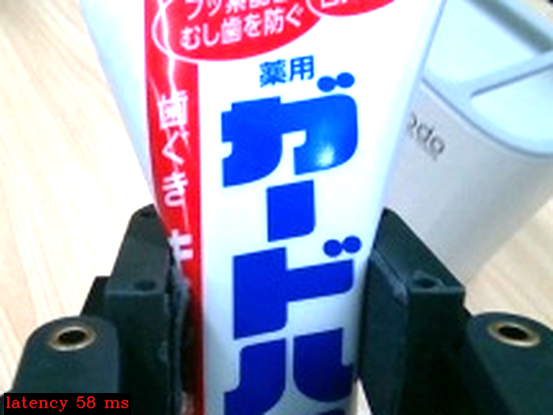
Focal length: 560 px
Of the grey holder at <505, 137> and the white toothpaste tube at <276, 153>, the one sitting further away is the grey holder.
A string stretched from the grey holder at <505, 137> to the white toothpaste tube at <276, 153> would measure 13.3 cm.
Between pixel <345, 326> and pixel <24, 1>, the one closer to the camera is pixel <345, 326>.
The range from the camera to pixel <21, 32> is 34.3 cm.
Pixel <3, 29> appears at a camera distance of 34.1 cm.
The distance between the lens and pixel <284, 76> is 7.2 cm.
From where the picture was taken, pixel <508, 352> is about 6.8 cm away.
